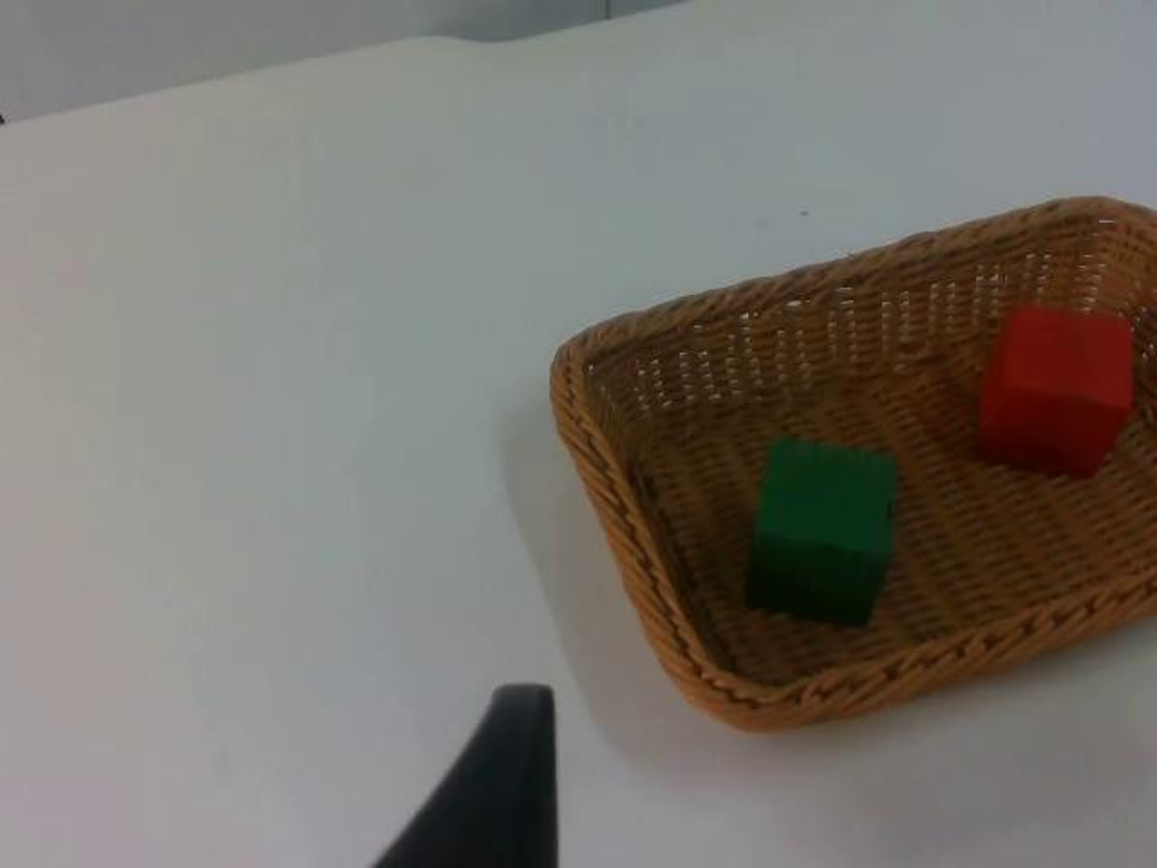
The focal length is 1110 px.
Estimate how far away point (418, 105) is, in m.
0.688
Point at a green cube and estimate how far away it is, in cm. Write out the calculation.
Position in the image: (821, 556)
Edge pixels: (811, 618), (838, 447)
Size in the image = sqrt((838 - 811)^2 + (618 - 447)^2) = 173 px
Physical size ≈ 6.7 cm
Depth = focal length * physical size / size in the image = 1110 * 6.7 / 173 = 43.0 cm
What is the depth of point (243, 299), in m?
0.576
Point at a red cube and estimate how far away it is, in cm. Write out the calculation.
Position in the image: (1058, 380)
Edge pixels: (1046, 470), (1069, 311)
Size in the image = sqrt((1069 - 1046)^2 + (470 - 311)^2) = 161 px
Physical size ≈ 6.7 cm
Depth = focal length * physical size / size in the image = 1110 * 6.7 / 161 = 46.2 cm
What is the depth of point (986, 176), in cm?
63.2
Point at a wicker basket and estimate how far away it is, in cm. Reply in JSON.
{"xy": [857, 351], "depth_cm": 50.7}
